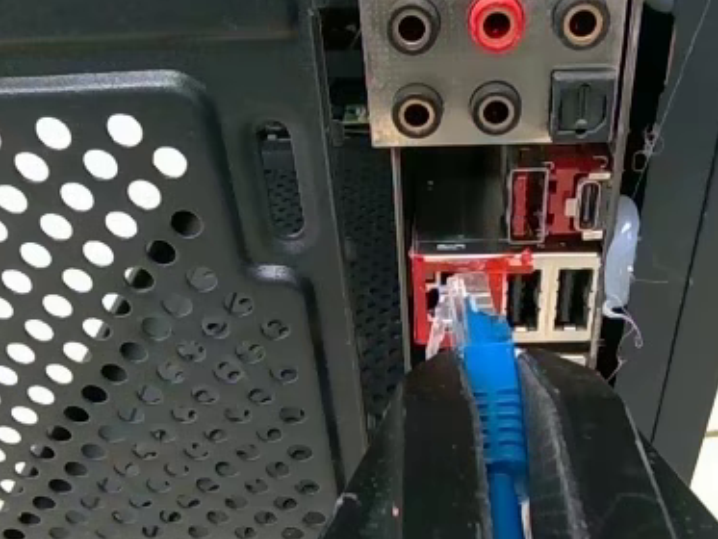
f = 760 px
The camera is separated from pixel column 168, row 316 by thirteen centimetres.
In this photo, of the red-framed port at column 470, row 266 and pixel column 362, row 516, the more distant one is the red-framed port at column 470, row 266.
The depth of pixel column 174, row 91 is eleven centimetres.
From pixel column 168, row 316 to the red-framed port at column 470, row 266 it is five centimetres.
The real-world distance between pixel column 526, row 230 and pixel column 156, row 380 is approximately seven centimetres.
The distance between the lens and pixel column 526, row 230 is thirteen centimetres.
